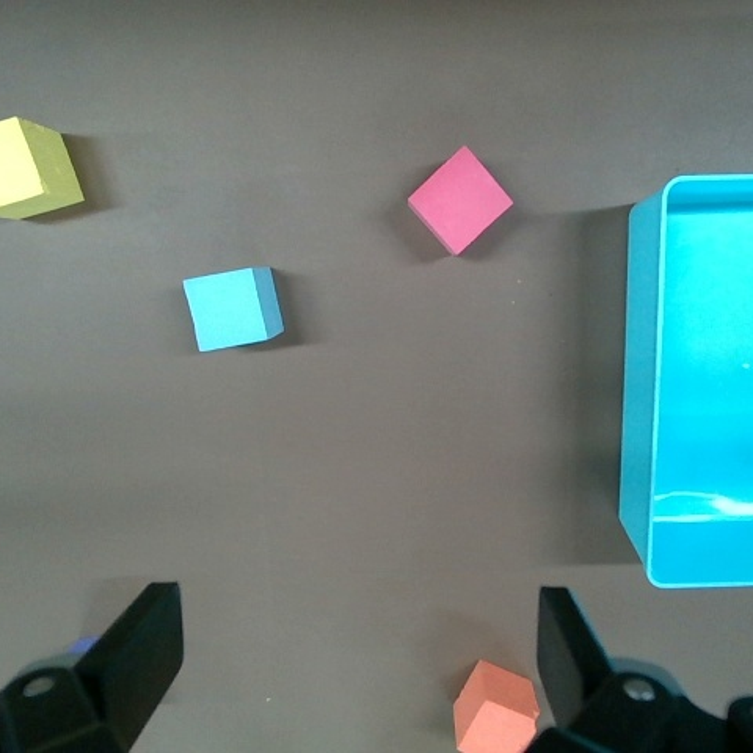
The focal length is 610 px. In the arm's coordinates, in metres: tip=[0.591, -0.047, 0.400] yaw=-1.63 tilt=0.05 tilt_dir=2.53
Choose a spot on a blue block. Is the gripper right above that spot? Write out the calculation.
Blue block: pixel (232, 305)
Going straight down, the gripper lands at: (401, 373)
Offset right in the image: about -0.129 m
Offset up in the image: about 0.068 m
Image right, in the arm's axes = (cos(yaw), sin(yaw)) = (cos(-1.63), sin(-1.63)) = (-0.059, -0.998)
Image up, in the arm's axes = (-sin(yaw), cos(yaw)) = (0.998, -0.059)
Move = offset right * image right + offset up * image up = -0.129 * (-0.059, -0.998) + 0.068 * (0.998, -0.059) = (0.075, 0.125) m
Target = tip + move = (0.591, -0.047) + (0.075, 0.125) = (0.666, 0.078) m
Length of the move = sqrt(0.075^2 + 0.125^2) = 0.146 m
Lined up (within 0.02 m)? 0.146 >= 0.02, so no
